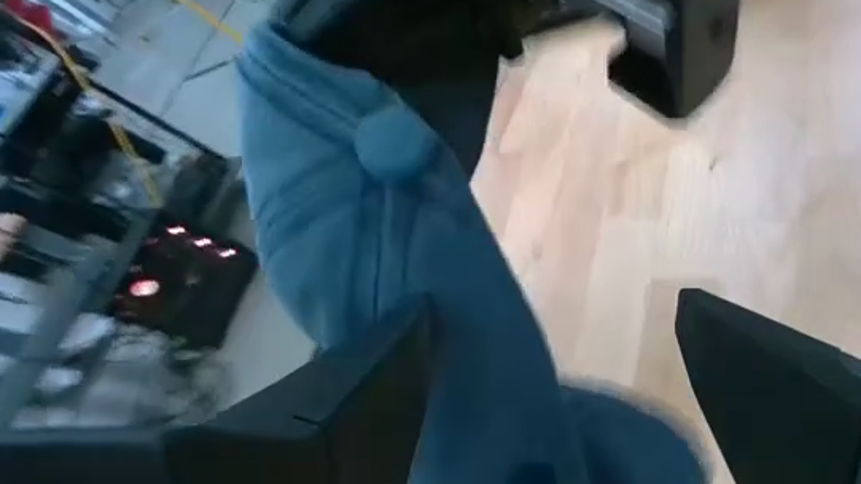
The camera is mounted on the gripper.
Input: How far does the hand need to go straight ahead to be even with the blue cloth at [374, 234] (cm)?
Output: 0.5 cm
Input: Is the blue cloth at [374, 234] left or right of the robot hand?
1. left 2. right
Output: 1
